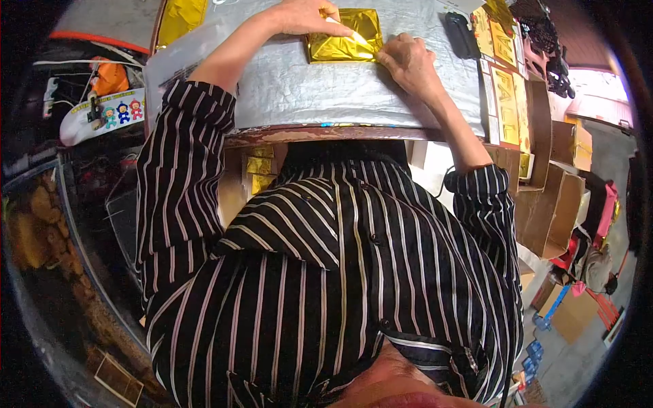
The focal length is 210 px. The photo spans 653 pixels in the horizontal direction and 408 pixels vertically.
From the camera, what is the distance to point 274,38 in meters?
0.280

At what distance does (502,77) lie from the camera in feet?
0.854

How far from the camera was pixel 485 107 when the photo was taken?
289mm

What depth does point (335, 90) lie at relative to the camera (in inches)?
12.37

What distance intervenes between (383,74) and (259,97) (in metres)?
0.216

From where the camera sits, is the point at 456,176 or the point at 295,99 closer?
the point at 456,176

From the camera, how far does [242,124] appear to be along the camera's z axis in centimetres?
33.3

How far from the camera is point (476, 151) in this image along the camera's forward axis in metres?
0.237

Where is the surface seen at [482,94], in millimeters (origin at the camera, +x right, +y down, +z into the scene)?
(324, -220, 288)

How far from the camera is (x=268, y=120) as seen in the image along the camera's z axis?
1.071ft

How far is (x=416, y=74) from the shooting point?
23.4 cm

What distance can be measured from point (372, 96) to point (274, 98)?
166 mm

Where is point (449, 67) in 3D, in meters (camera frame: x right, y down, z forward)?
(0.244, -0.261, 0.282)

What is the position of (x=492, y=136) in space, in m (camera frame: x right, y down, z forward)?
(0.338, -0.132, 0.297)

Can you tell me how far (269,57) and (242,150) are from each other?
75.4 cm

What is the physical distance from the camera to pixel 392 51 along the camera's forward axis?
0.258 meters

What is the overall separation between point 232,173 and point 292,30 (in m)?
0.893

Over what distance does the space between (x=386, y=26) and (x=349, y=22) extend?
71mm

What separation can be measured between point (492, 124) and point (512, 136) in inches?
2.80
